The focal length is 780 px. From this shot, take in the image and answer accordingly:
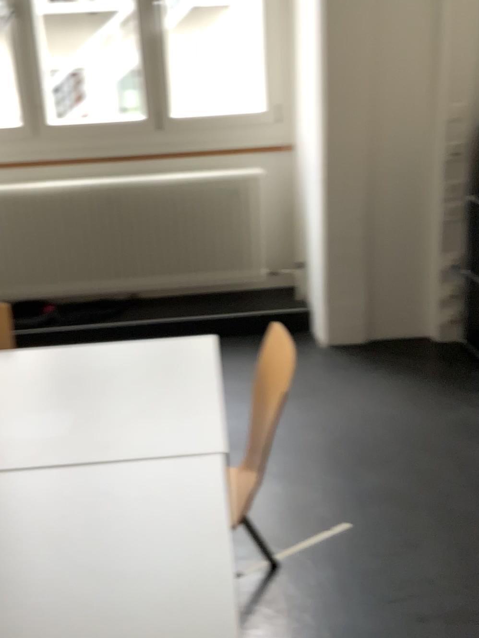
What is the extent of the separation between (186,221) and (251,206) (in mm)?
346

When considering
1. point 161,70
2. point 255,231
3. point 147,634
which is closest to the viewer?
point 147,634

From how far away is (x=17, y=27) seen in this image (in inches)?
142

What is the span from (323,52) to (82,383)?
6.69 feet

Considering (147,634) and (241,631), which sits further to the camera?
(241,631)

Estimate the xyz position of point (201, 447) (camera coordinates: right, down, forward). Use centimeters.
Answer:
(-8, 27, 164)

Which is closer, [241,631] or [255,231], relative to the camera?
[241,631]

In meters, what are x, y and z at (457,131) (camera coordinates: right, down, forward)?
(1.00, -0.86, 3.52)

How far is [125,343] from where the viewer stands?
2145 millimetres

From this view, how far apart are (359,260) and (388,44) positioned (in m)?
1.00

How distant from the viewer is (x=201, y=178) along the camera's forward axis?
3905 mm

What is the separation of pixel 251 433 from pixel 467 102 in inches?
84.9

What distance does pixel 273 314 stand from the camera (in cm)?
394

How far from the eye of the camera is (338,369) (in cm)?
362

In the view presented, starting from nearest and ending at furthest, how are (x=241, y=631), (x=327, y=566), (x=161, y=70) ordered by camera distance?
1. (x=241, y=631)
2. (x=327, y=566)
3. (x=161, y=70)

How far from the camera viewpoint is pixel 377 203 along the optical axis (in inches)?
143

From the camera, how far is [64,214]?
3.88m

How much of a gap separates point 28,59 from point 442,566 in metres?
2.87

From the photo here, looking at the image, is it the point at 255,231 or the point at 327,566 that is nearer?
the point at 327,566

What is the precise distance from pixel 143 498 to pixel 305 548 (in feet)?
3.64

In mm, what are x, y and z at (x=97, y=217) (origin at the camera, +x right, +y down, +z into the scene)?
(-726, -515, 3908)

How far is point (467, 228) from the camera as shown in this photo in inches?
147

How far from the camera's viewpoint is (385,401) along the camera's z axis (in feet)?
10.8
